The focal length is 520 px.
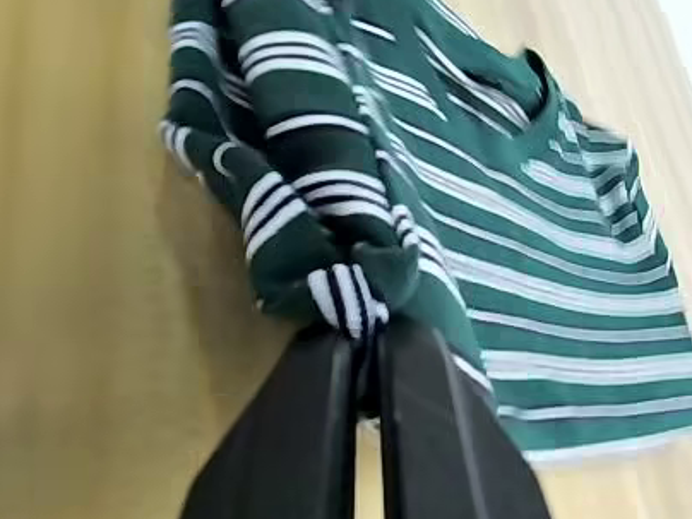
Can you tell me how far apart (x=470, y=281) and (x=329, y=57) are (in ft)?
0.364

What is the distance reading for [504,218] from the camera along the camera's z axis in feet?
0.823

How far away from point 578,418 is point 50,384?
0.689ft

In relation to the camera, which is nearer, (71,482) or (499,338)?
(71,482)

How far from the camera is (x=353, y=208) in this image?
10.9 centimetres

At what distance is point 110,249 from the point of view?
0.441 ft

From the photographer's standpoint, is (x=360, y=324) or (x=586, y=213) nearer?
(x=360, y=324)

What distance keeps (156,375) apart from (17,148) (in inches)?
2.70

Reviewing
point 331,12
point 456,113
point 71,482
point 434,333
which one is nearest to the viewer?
point 434,333

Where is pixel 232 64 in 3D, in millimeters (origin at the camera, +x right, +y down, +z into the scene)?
(-33, -56, 152)

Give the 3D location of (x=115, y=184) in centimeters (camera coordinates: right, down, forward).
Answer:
(-6.5, -2.1, 14.3)

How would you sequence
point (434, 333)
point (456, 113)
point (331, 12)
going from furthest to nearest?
1. point (456, 113)
2. point (331, 12)
3. point (434, 333)

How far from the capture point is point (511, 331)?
22.3 centimetres

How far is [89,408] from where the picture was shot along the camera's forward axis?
116 millimetres

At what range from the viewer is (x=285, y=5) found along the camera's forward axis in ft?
0.495

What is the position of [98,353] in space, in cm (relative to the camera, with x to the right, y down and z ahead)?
(-6.0, 2.3, 12.2)

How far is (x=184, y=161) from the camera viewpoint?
5.99 inches

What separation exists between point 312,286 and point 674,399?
0.922ft

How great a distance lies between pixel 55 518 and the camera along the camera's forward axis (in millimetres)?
104

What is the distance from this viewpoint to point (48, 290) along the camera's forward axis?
0.396ft

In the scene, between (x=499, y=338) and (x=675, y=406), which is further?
(x=675, y=406)

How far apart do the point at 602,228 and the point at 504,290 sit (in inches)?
4.74

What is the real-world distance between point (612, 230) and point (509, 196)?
0.101 meters
